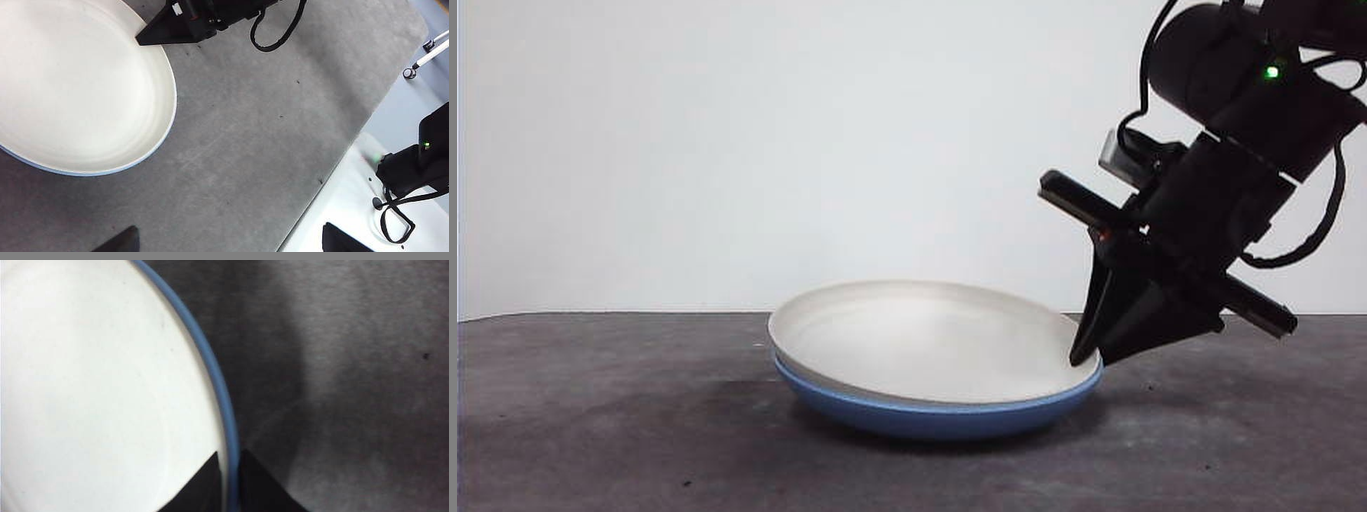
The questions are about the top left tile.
Query: In the end effector's frame, what displacement reaches the white plate located at (66, 74)?
a. right by 6.1 inches; up by 1.0 inches; forward by 8.8 inches b. right by 6.1 inches; down by 1.0 inches; forward by 8.8 inches c. left by 6.1 inches; up by 1.0 inches; forward by 8.8 inches d. left by 6.1 inches; down by 1.0 inches; forward by 8.8 inches
Result: c
